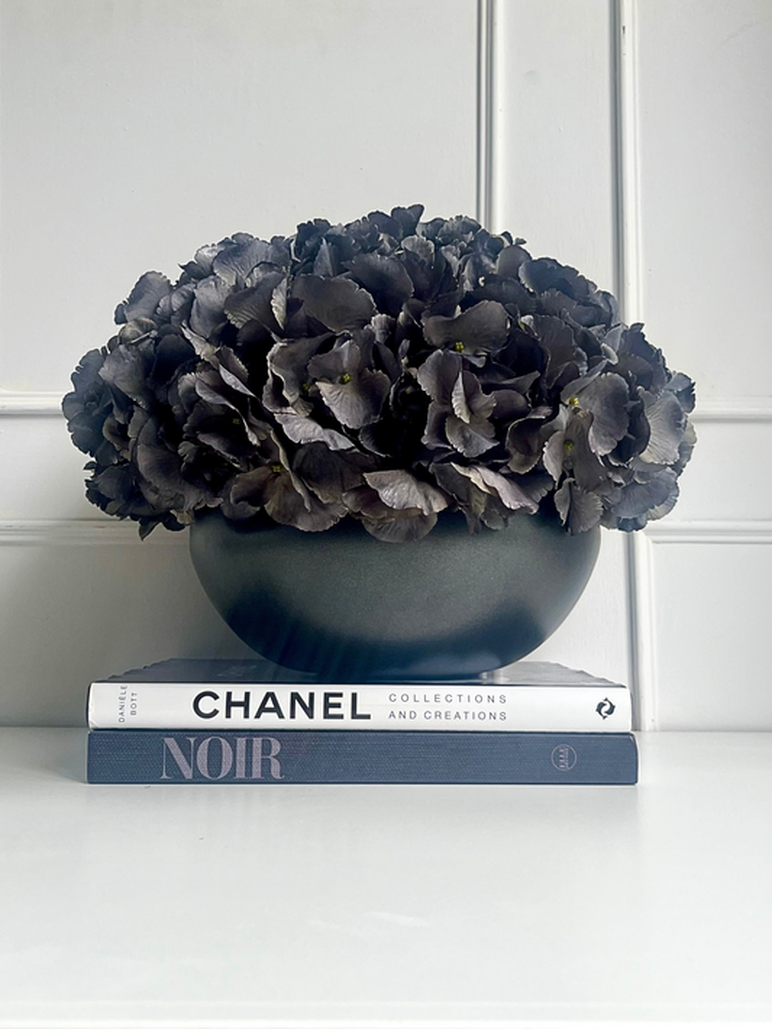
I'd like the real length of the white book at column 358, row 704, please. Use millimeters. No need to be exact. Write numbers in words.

Two hundred eighty-seven millimetres

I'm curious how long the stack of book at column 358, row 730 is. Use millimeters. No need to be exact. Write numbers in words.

Two hundred eighty-six millimetres

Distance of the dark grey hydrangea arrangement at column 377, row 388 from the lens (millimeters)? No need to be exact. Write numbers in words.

Seven hundred thirteen millimetres

